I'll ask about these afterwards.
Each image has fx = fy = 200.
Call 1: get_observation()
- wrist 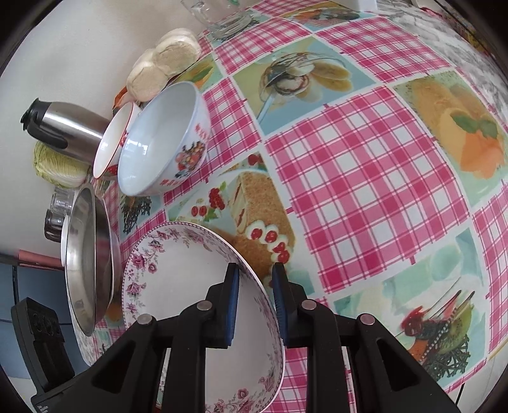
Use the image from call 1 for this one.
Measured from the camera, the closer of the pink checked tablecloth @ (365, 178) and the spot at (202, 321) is the spot at (202, 321).
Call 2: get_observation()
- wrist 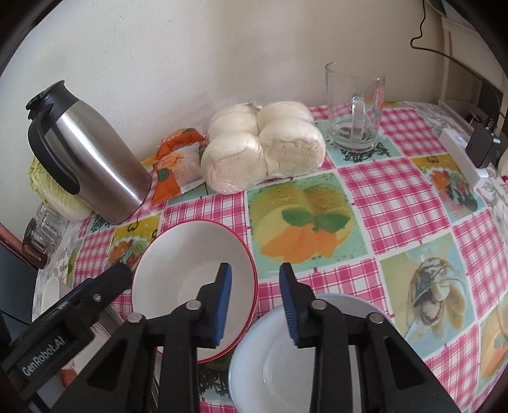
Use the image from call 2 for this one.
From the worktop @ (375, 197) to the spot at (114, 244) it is thirty-eight centimetres.
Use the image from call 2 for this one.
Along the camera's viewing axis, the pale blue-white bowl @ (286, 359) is eleven centimetres out.
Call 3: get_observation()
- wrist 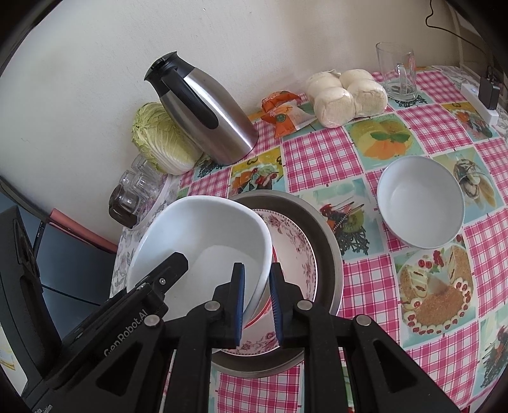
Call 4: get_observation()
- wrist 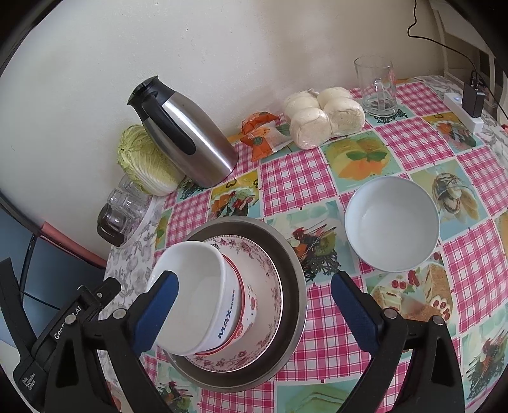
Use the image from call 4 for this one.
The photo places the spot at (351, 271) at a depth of twenty-one centimetres.
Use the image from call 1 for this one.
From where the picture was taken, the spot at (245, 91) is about seventeen centimetres away.
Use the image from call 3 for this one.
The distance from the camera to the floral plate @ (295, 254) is twenty-two centimetres.
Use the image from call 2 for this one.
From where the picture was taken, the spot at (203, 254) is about nineteen centimetres away.
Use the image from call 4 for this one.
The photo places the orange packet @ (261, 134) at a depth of thirty-six centimetres.
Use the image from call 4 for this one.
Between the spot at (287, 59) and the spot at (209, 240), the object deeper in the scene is the spot at (287, 59).
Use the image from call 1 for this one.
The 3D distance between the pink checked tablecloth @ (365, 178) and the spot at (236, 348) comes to fifteen centimetres.
